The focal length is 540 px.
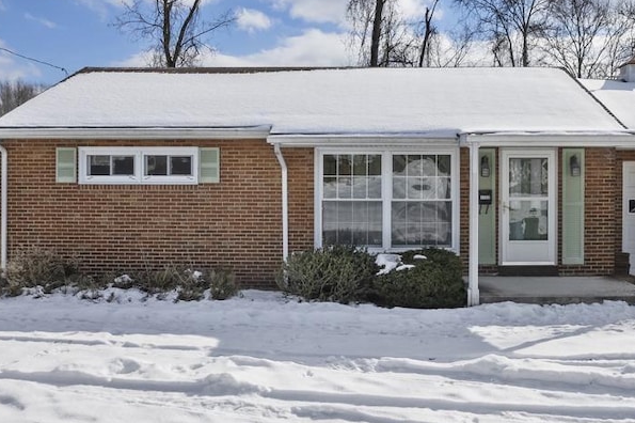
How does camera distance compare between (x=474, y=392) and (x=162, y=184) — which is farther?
(x=162, y=184)

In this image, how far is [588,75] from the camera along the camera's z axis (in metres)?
21.4

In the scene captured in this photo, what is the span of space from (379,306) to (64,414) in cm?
450

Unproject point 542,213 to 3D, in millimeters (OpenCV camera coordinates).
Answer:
(3973, 27, 9170)

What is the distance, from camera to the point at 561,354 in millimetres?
5549

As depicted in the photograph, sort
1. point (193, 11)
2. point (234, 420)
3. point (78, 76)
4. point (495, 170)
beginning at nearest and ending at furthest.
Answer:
1. point (234, 420)
2. point (495, 170)
3. point (78, 76)
4. point (193, 11)

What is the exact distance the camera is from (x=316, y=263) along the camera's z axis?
8153 millimetres

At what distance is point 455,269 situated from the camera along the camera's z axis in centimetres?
794

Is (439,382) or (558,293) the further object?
(558,293)

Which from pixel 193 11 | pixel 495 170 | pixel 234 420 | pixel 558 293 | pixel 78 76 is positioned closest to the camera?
pixel 234 420

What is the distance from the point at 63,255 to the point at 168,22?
1676 cm

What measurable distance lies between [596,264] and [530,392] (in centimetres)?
547

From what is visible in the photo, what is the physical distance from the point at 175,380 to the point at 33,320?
11.6 ft

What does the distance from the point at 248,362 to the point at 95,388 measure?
1338mm

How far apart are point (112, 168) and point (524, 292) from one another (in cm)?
701

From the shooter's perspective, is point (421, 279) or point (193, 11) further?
point (193, 11)

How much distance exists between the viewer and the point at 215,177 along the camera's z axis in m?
9.33

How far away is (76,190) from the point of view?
9704mm

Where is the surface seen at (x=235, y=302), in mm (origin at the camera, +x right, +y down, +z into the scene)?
(-1156, 1313, 8182)

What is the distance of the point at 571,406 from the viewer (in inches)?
169

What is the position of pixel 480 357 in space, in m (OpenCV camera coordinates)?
(1.72, 1.51, 5.59)

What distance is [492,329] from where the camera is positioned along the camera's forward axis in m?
6.65

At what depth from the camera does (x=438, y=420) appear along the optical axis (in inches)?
164
